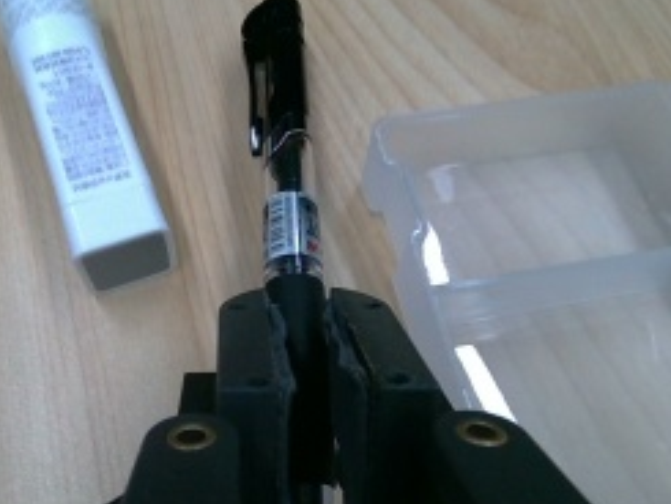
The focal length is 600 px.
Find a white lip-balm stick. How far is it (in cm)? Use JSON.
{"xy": [78, 119], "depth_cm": 12.7}
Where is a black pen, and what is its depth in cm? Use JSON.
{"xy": [286, 198], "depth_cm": 11.7}
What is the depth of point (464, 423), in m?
0.07
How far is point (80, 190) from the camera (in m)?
0.12
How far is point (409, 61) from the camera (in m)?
0.16
